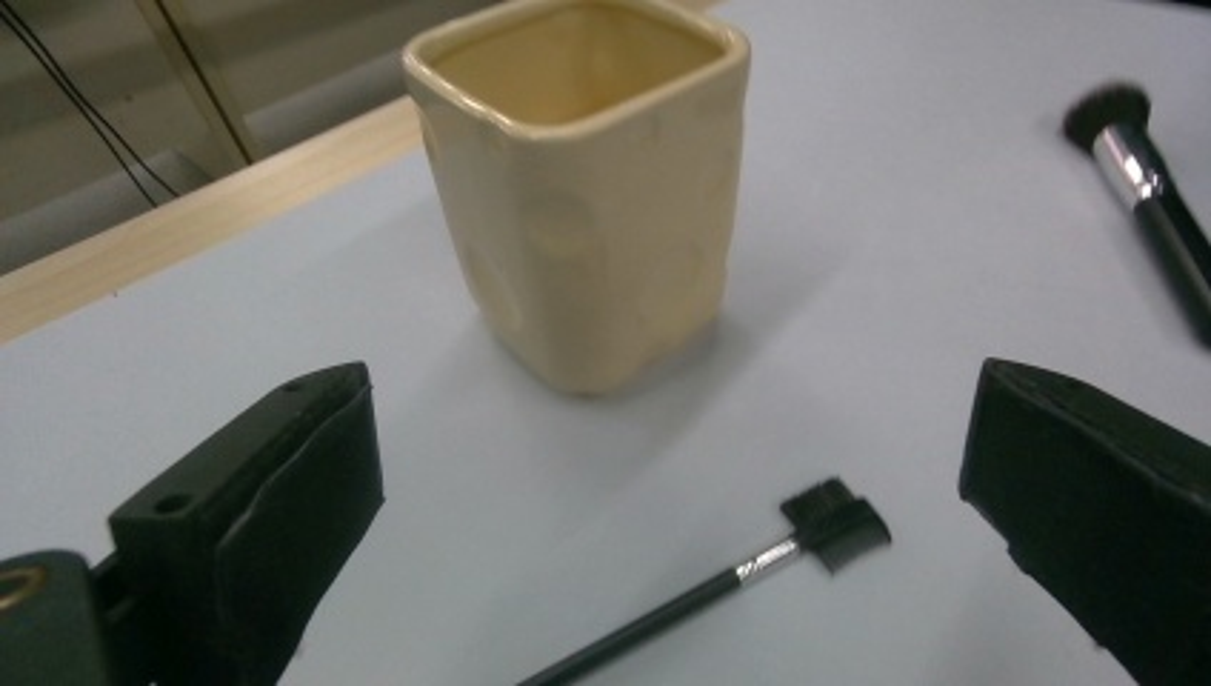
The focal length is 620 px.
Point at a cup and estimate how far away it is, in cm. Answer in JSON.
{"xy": [586, 184], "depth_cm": 15.4}
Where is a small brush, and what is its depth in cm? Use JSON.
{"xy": [744, 570], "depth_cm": 18.3}
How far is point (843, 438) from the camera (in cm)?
21.1
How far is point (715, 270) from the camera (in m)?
0.220
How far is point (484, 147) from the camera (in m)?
0.157
